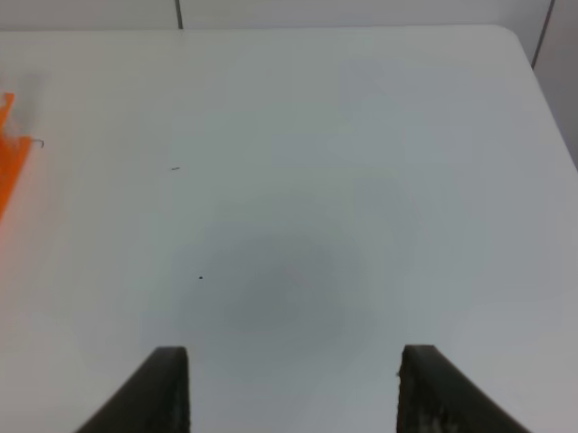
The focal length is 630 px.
From the camera, how far is the spot at pixel (248, 199), in centimetres? Format: JSON

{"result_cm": 50.2}

What's the depth of the spot at pixel (90, 183) in this frame, in centimetres? Format: JSON

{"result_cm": 51.6}

Find the real distance, not the image one, between the spot at pixel (424, 178) and the spot at pixel (248, 199). Report lengths in centimetres. Format: JSON

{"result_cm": 14.5}

